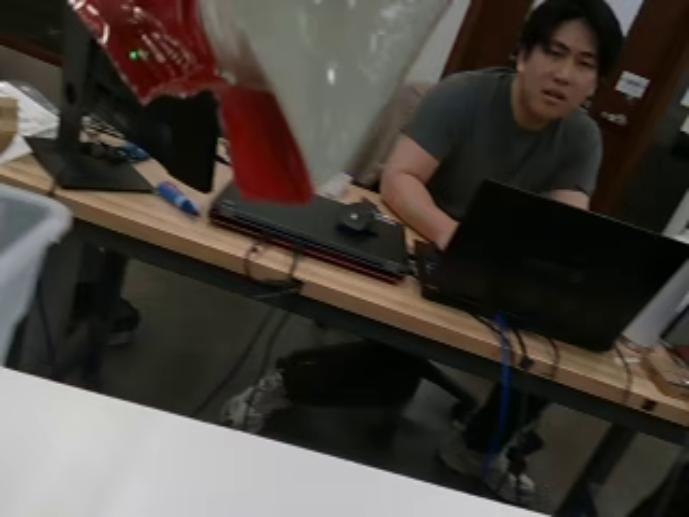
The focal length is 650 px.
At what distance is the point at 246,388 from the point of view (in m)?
1.93

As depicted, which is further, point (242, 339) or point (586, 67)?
point (242, 339)

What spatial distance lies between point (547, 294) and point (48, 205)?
2.847ft

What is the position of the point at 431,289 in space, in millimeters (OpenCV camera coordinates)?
(144, 54, 1120)

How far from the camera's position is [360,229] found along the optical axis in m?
1.17

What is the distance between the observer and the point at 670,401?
3.607ft

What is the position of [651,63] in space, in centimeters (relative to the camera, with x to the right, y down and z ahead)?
(132.6, -85.3, 288.1)

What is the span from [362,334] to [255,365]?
1039 mm

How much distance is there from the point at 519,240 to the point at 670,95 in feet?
7.44

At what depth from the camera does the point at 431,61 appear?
2995 mm

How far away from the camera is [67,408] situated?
0.54m

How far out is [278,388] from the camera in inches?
72.77

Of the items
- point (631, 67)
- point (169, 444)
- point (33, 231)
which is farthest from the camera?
point (631, 67)

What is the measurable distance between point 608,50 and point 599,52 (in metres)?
0.01

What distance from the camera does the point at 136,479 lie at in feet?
1.63

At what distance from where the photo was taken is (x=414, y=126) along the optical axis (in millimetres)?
1487

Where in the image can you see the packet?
(291, 74)

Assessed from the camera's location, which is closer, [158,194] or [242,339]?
[158,194]
